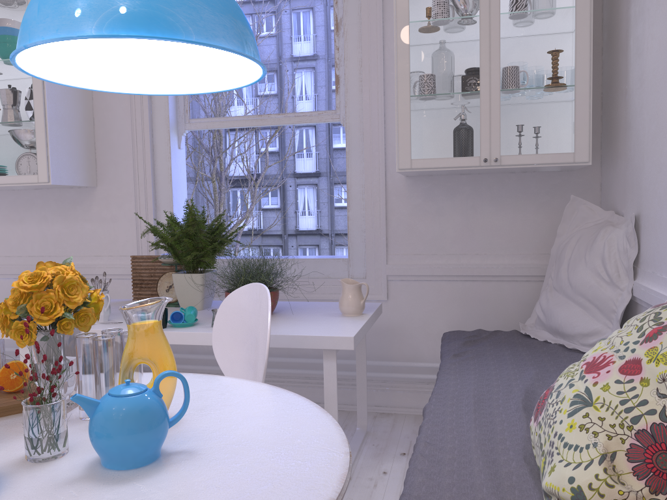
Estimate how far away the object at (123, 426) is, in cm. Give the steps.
Edges: (88, 433), (189, 404)
Physical size ≈ 19.2 cm
Apparent size = √((189 - 88)² + (433 - 404)²) = 105 px
Focal length ≈ 580 px
Distance = focal length · physical size / apparent size = 580 · 19.2 / 105 = 106.1 cm
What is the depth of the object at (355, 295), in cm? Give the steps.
Edges: (351, 278), (351, 316)
Physical size ≈ 16.3 cm
Apparent size = 316 - 278 = 38 px
Distance = focal length · physical size / apparent size = 580 · 16.3 / 38 = 248.8 cm
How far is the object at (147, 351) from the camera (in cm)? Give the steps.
Edges: (167, 297), (167, 409)
Physical size ≈ 23.9 cm
Apparent size = 409 - 297 = 112 px
Distance = focal length · physical size / apparent size = 580 · 23.9 / 112 = 123.8 cm
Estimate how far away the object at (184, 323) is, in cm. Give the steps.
Edges: (167, 324), (197, 322)
Physical size ≈ 12.0 cm
Apparent size = √((197 - 167)² + (324 - 322)²) = 30 px
Distance = focal length · physical size / apparent size = 580 · 12.0 / 30 = 232.0 cm
